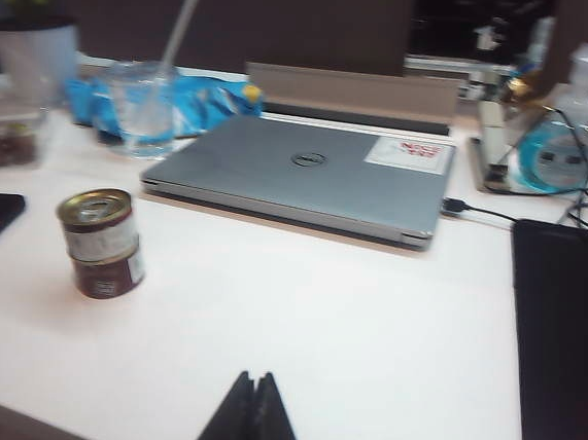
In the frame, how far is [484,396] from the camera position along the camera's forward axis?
303 mm

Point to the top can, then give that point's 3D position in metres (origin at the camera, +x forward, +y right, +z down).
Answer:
(95,222), at (0.348, -0.146, 0.002)

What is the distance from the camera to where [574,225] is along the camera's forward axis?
0.48 metres

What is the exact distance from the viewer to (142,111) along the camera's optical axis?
56.9 cm

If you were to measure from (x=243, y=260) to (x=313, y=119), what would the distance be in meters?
0.38

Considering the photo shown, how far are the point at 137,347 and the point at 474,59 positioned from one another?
65.7 cm

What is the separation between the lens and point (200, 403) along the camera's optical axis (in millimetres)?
298

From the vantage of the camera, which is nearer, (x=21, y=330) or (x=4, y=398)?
(x=4, y=398)

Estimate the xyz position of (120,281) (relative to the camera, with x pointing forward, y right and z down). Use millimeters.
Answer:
(378, -138, 49)

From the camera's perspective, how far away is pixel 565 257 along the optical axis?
0.43 metres

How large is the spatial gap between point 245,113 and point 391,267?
1.295 feet

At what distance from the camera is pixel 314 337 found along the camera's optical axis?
0.34 metres

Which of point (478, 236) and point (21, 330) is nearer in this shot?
point (21, 330)

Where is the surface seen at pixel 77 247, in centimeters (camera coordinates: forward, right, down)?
(35.8, -16.3, 2.0)

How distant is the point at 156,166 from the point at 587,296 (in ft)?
1.47

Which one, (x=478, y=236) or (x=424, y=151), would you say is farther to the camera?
(x=424, y=151)

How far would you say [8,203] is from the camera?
19.21 inches

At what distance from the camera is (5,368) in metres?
0.32
